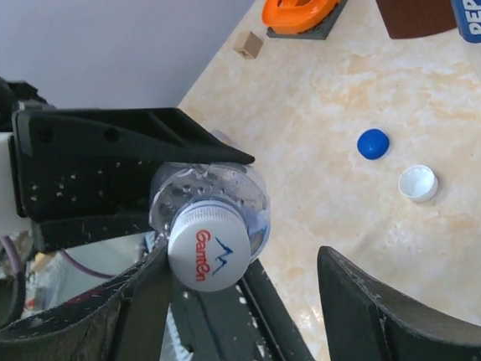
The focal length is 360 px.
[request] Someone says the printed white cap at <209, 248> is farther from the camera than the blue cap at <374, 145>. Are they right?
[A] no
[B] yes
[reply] [A] no
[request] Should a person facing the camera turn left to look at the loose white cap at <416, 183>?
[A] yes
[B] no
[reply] [A] yes
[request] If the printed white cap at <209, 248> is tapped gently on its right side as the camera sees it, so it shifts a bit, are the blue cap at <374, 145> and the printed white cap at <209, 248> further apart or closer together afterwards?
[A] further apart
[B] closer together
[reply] [A] further apart
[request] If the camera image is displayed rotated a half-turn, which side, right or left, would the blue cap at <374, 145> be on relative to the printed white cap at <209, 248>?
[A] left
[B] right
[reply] [A] left
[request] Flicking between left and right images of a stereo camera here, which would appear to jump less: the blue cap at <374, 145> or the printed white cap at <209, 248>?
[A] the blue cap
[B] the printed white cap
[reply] [A] the blue cap
